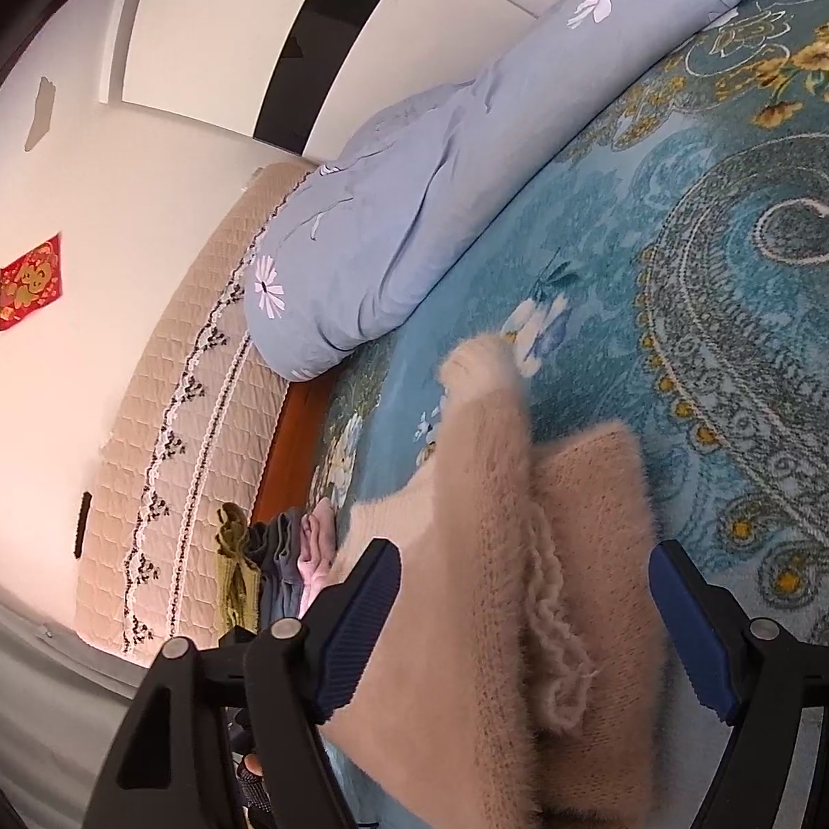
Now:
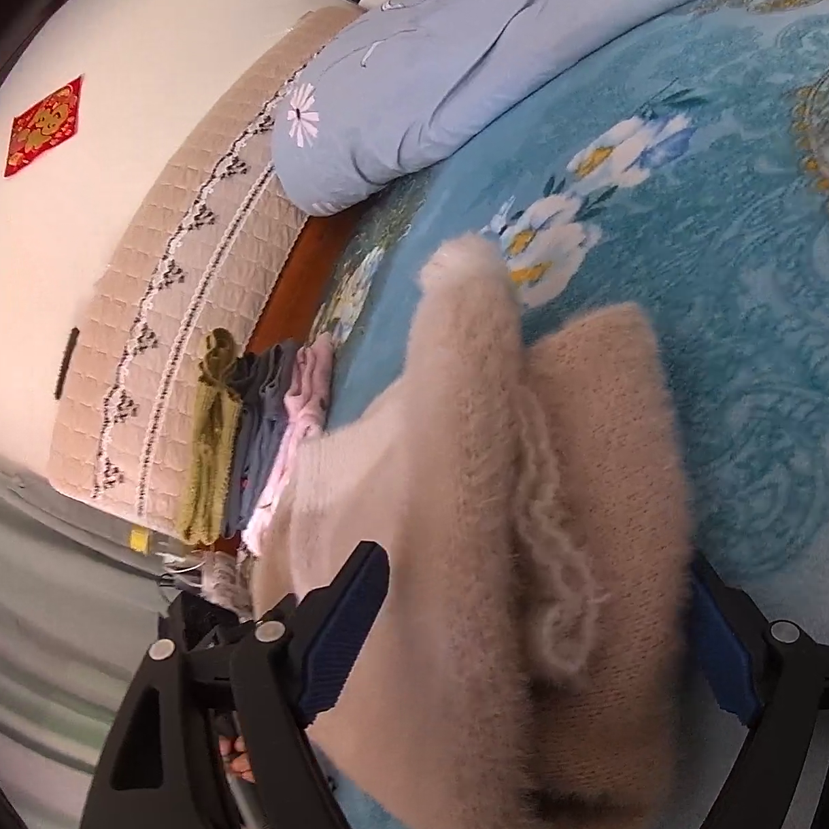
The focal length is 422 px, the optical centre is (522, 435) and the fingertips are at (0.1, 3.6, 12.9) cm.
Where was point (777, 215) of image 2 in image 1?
[621, 401]
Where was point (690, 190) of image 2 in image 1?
[567, 380]
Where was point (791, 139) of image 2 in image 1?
[635, 314]
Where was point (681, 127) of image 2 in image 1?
[561, 309]
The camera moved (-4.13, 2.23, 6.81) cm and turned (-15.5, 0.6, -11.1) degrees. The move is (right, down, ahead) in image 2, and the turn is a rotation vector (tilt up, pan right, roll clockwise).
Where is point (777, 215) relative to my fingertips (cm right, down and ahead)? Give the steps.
Match in image 1: (621, 401)
Lens distortion: too large to triangulate
Estimated depth ≈ 11.9 cm
Right of the camera ≈ 9.5 cm
Down from the camera ≈ -8.2 cm
From the fingertips = (right, down, depth) - fingertips = (9.5, -8.2, 11.9) - (0.1, 3.6, 12.9) = (9.4, -11.8, -1.0) cm
Is that point where the fingertips would close? no
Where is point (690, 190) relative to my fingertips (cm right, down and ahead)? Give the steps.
Match in image 1: (567, 380)
Lens distortion: too large to triangulate
Estimated depth ≈ 15.7 cm
Right of the camera ≈ 7.7 cm
Down from the camera ≈ -11.2 cm
From the fingertips = (right, down, depth) - fingertips = (7.7, -11.2, 15.7) - (0.1, 3.6, 12.9) = (7.6, -14.8, 2.8) cm
Is that point where the fingertips would close? no
